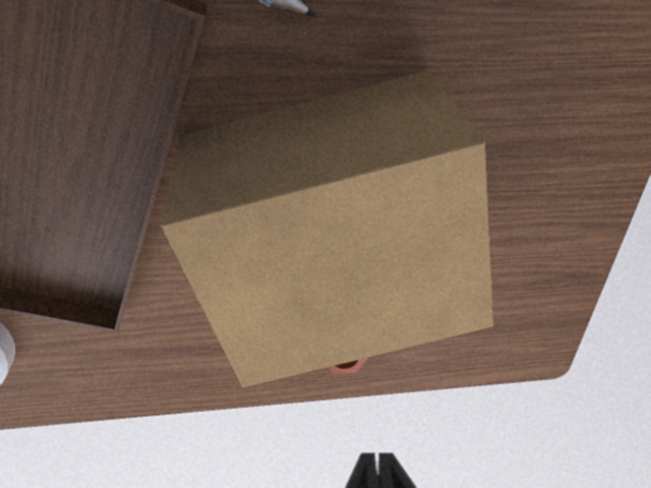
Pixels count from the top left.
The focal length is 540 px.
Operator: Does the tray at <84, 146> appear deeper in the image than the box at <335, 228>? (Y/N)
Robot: Y.
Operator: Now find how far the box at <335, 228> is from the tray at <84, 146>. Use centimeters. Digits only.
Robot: 17
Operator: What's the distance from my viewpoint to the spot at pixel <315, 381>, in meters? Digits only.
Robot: 0.49
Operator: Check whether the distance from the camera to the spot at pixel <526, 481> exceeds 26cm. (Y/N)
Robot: Y.
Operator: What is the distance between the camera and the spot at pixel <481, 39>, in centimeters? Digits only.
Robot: 32
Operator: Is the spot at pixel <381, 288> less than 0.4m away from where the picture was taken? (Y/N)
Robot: Y.
